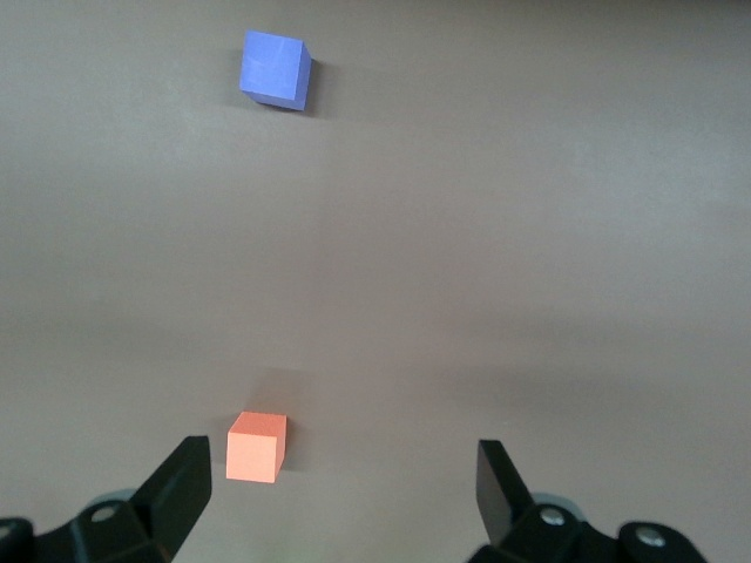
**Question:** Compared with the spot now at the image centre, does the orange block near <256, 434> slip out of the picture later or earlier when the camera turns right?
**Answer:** earlier

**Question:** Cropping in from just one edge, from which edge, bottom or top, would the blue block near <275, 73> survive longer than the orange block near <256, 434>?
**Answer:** bottom

